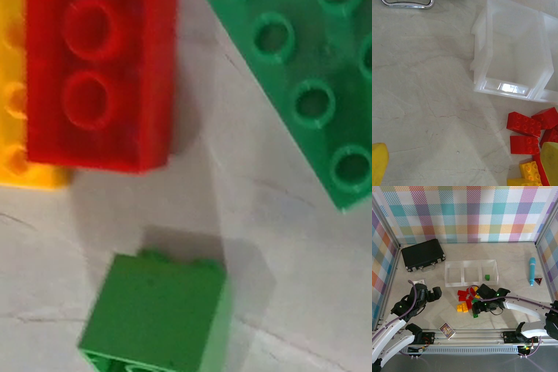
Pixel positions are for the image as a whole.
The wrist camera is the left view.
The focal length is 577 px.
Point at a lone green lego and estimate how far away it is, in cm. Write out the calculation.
Position in the image: (155, 330)
Opposite edges: (94, 307), (227, 340)
Size in the image = sqrt((227 - 94)**2 + (340 - 307)**2) = 137 px
True size ~ 3.6 cm
Distance from the camera = focal length * true size / size in the image = 577 * 3.6 / 137 = 15.2 cm
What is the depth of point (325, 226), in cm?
14.9
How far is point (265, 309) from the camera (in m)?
0.16
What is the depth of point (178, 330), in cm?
14.1
